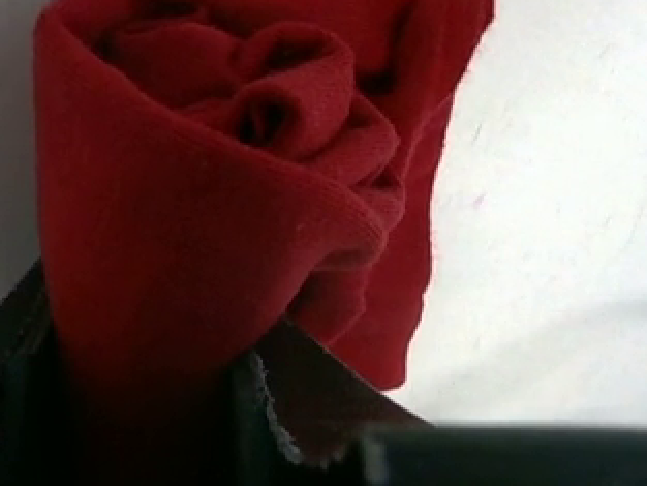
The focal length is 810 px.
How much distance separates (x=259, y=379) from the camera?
0.089 m

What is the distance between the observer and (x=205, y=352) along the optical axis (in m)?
0.095

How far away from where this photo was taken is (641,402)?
1.377 ft

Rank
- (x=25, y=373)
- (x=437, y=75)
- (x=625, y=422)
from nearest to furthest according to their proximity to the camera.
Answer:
(x=25, y=373)
(x=437, y=75)
(x=625, y=422)

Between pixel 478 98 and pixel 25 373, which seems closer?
pixel 25 373

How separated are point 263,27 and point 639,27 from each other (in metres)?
0.123

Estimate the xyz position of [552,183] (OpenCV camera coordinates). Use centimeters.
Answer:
(6.4, -1.8, 24.1)

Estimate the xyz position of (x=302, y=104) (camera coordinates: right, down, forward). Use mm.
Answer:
(-3, -21, 125)

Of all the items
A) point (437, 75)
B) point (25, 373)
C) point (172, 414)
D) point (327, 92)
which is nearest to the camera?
point (25, 373)

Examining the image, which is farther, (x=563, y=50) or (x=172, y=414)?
(x=563, y=50)

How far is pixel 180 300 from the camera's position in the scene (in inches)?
4.15

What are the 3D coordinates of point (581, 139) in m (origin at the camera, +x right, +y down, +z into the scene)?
(0.070, -0.029, 0.236)

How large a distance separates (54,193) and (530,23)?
0.125 metres

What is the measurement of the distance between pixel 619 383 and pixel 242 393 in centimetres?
33.0

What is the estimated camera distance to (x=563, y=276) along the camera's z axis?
0.283 meters

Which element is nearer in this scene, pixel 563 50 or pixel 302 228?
pixel 302 228

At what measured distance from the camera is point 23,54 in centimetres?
11.9

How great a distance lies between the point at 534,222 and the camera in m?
0.250

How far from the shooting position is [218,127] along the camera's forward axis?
4.80 inches

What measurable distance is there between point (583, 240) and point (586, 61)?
79 millimetres

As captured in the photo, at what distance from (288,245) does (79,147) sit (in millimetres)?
32

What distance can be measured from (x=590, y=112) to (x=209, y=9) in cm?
13.4

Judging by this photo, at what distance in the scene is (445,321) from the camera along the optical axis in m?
0.254
